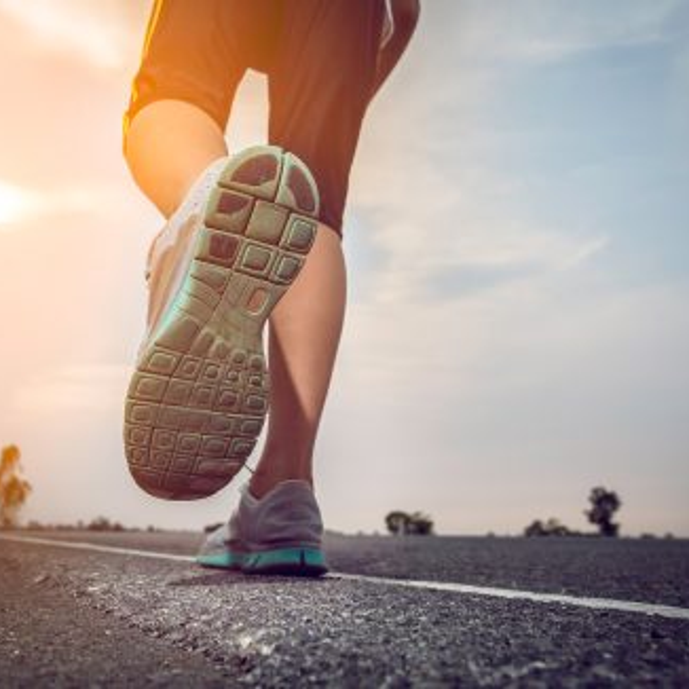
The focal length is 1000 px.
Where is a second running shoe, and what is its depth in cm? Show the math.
Pixel: (214, 320)
Endpoints: (163, 497), (265, 146)
Size in pixels = √((265 − 163)² + (497 − 146)²) = 366 px
Physical size ≈ 25.5 cm
Distance from the camera = focal length × physical size / size in pixels = 1000 × 25.5 / 366 = 69.7 cm
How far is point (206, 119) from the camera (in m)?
0.769
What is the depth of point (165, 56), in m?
0.783
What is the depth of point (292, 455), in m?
0.777
